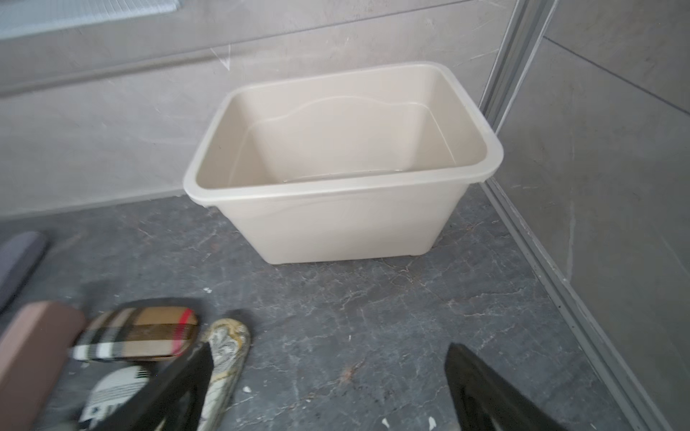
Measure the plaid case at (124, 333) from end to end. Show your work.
Physical span ≈ 14.6 cm
Endpoints: (81, 335), (196, 332)
Apparent span = sqrt((196 - 81)^2 + (335 - 332)^2) = 115 px
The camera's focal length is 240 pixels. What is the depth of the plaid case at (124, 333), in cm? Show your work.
Distance from the camera = focal length * physical span / apparent span = 240 * 14.6 / 115 = 30.5 cm
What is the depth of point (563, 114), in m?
0.331
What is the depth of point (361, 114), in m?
0.406
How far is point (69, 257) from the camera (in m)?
0.434
